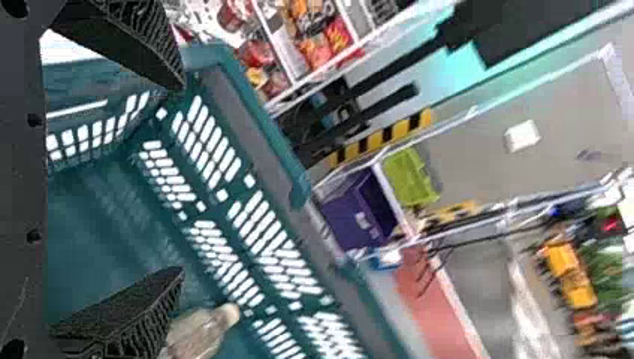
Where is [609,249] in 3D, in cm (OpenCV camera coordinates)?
(320.6, 77.8, 351.9)

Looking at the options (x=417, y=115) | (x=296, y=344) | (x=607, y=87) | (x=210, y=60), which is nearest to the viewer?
(x=210, y=60)

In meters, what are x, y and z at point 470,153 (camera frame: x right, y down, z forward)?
(0.906, -0.147, 1.910)

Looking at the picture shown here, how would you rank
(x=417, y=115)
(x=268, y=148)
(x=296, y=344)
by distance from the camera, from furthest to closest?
(x=417, y=115), (x=296, y=344), (x=268, y=148)

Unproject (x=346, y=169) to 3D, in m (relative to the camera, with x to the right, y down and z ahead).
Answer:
(0.197, -0.057, 2.203)

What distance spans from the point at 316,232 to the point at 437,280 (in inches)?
95.60

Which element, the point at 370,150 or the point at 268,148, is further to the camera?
the point at 370,150

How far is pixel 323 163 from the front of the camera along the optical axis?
2418 mm

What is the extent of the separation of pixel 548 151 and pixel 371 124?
1.00 meters

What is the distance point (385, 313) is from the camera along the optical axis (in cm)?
36.5

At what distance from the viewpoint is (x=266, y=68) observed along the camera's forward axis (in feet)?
4.68

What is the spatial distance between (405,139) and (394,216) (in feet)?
1.56

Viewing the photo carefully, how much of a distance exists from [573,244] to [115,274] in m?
4.59

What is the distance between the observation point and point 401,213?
185.2cm

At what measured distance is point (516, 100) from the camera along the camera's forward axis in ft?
5.60

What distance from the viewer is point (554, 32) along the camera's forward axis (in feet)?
3.42

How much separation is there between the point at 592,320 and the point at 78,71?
5.14 m

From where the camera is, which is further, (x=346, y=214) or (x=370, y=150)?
(x=370, y=150)

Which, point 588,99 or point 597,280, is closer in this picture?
point 588,99

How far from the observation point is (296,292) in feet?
1.32

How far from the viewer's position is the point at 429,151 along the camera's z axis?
202.3cm

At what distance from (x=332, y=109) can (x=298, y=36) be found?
0.32 m

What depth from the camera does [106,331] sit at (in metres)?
0.12
